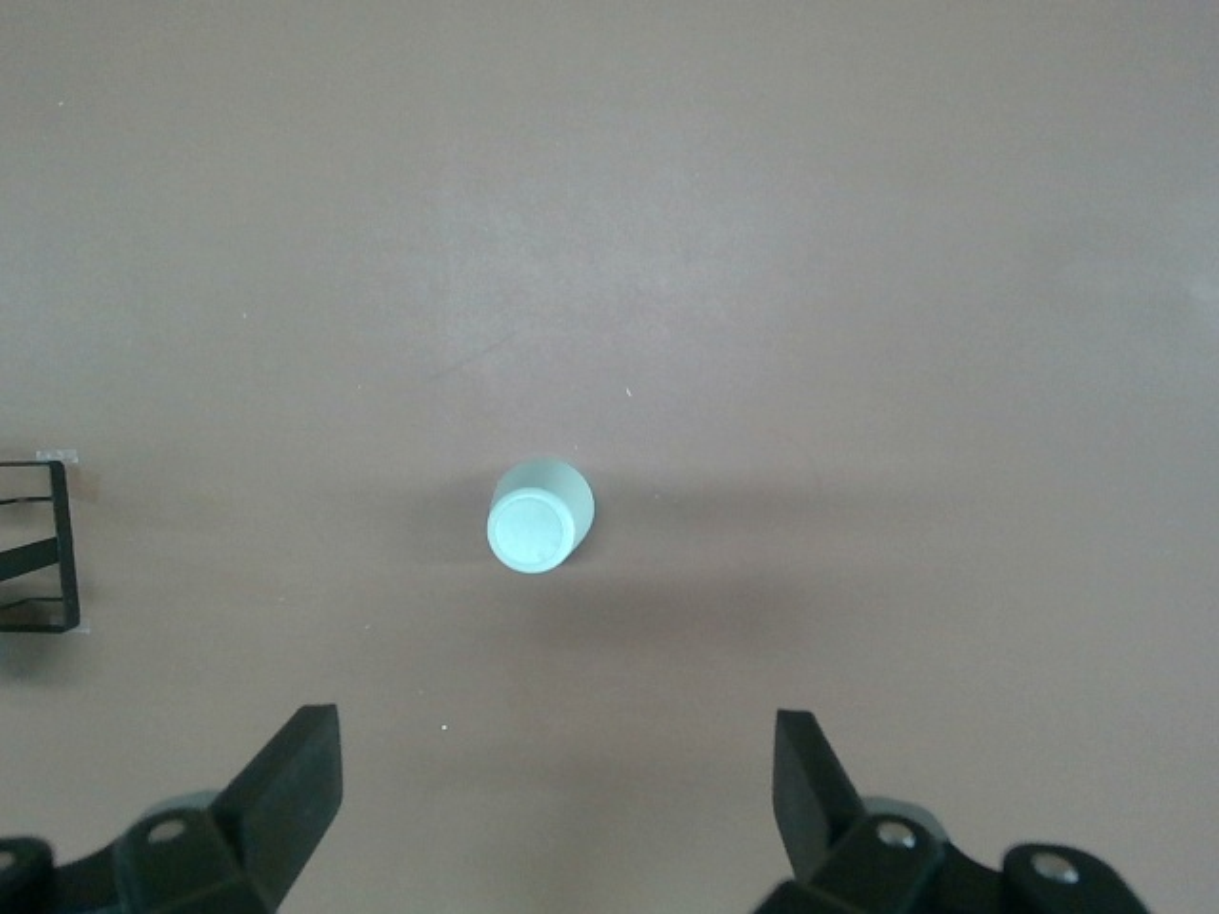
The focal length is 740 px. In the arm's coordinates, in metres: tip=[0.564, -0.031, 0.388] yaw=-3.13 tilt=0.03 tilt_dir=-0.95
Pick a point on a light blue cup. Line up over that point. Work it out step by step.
Light blue cup: pixel (539, 522)
Going straight down, the gripper lands at: (602, 489)
Error right in the image ≈ -0.038 m
Error up in the image ≈ -0.010 m
Image right, in the arm's axes = (cos(yaw), sin(yaw)) = (cos(-3.13), sin(-3.13)) = (-1.000, -0.012)
Image up, in the arm's axes = (-sin(yaw), cos(yaw)) = (0.012, -1.000)
Move = error right × image right + error up × image up = -0.038 × (-1.000, -0.012) + (-0.010) × (0.012, -1.000) = (0.038, 0.010) m
Goal = tip + move = (0.564, -0.031) + (0.038, 0.010) = (0.602, -0.021) m
Distance to move = √(0.038² + 0.010²) = 0.039 m
Lined up before moving (within 0.02 m)? 0.039 ≥ 0.02, so no
